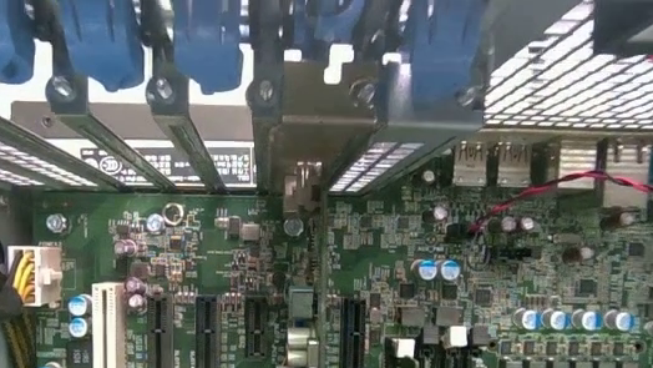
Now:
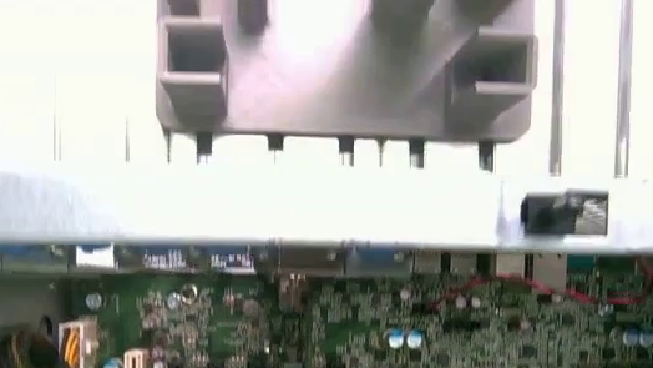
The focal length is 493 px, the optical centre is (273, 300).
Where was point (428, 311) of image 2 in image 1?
[468, 234]
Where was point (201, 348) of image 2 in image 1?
[188, 282]
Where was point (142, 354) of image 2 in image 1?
[115, 287]
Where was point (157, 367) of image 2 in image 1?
[134, 302]
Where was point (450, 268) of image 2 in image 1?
[498, 179]
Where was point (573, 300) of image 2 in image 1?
[645, 224]
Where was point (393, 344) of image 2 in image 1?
[423, 276]
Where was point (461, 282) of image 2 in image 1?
[510, 197]
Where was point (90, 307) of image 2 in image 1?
[52, 230]
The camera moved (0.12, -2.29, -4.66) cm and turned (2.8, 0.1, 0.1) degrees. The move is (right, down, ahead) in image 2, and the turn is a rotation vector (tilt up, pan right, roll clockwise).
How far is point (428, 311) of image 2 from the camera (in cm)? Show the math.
In image 1: (468, 234)
Lens distortion: small
Without the rotation = (468, 234) rotated by (-2.8, -0.1, -0.1) degrees = (466, 258)
Shift in y = 258 - 311 = -53 px
Pixels from centre = 258 - 300 = -42 px
Depth = (focal length · move down - pixels from centre · move ahead) / shift = (493 · (-2.29) - (-42) · (-4.66)) / (-53) = (-1128.97 - 195.72) / (-53) = -1324.69 / (-53) = 25.0 cm
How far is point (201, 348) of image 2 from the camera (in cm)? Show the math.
In image 1: (188, 282)
Lens distortion: small
Without the rotation = (188, 282) rotated by (-2.8, -0.1, -0.1) degrees = (187, 306)
Shift in y = 306 - 348 = -42 px
Pixels from centre = 306 - 300 = 6 px
Depth = (focal length · move down - pixels from centre · move ahead) / shift = (493 · (-2.29) - 6 · (-4.66)) / (-42) = (-1128.97 - (-27.96)) / (-42) = -1101.01 / (-42) = 26.2 cm
